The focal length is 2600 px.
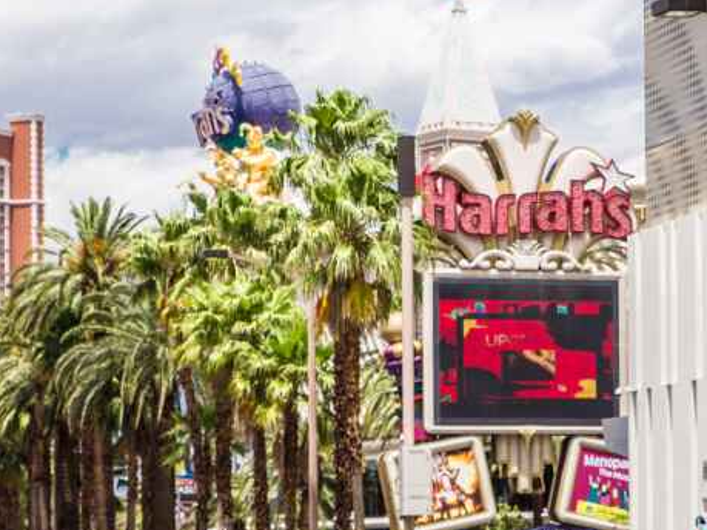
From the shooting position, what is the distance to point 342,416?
52759mm

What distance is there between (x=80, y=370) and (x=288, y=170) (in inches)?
724

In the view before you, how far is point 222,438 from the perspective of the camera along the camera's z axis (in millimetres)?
69918

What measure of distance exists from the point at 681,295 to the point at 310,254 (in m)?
18.7

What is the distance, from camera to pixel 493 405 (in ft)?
262

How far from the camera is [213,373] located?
221ft

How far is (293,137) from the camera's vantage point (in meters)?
60.0

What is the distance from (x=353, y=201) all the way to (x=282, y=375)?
1173 cm

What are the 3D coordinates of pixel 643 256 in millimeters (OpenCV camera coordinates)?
(8228, -246, 73706)

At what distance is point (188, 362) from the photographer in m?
66.9

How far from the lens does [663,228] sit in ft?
236

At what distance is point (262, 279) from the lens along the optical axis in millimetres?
69130

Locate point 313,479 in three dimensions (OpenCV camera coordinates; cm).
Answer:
(-85, 458, 5549)

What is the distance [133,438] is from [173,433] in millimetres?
2473

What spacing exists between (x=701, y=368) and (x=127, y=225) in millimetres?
18450

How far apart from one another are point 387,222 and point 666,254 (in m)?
17.3

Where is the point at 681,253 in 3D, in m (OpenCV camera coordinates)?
(8.95, -0.32, 70.72)

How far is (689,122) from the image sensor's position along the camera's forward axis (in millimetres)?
70412
